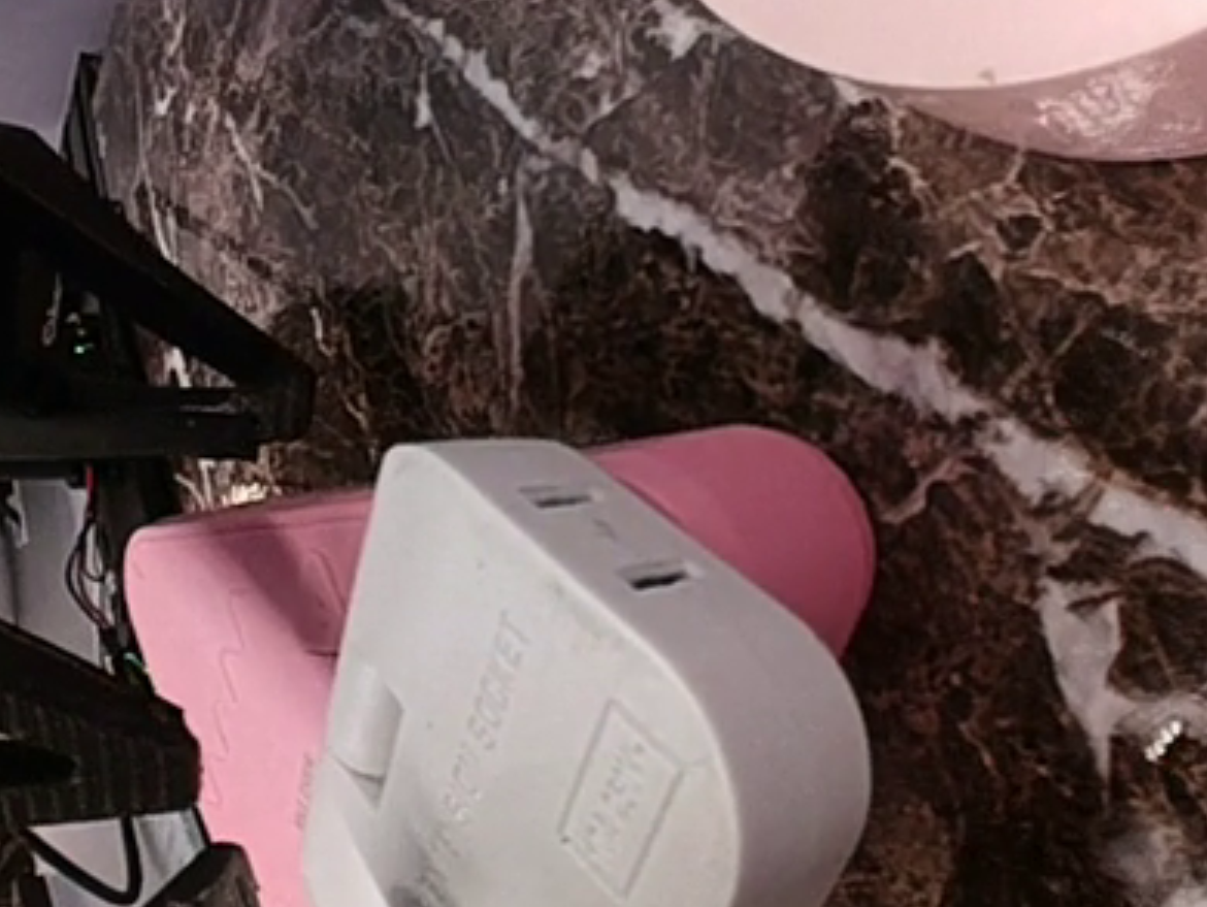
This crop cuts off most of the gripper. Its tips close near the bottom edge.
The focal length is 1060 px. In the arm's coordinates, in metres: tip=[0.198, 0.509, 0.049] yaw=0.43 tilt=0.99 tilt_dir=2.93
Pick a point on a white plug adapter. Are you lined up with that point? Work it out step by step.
White plug adapter: at (595, 781)
Going straight down, the gripper lands at: (601, 903)
Gap right in the picture ≈ 0.015 m
Gap up in the picture ≈ 0.019 m
Picture right, in the arm's axes = (cos(yaw), sin(yaw)) = (cos(0.43), sin(0.43)) = (0.909, 0.417)
Picture up, in the arm's axes = (-sin(yaw), cos(yaw)) = (-0.417, 0.909)
Move = gap right × picture right + gap up × picture up = 0.015 × (0.909, 0.417) + 0.019 × (-0.417, 0.909) = (0.006, 0.024) m
New position = tip + move = (0.198, 0.509) + (0.006, 0.024) = (0.204, 0.533) m
Length of the move = √(0.006² + 0.024²) = 0.025 m
Lined up (within 0.02 m)? 0.025 ≥ 0.02, so no
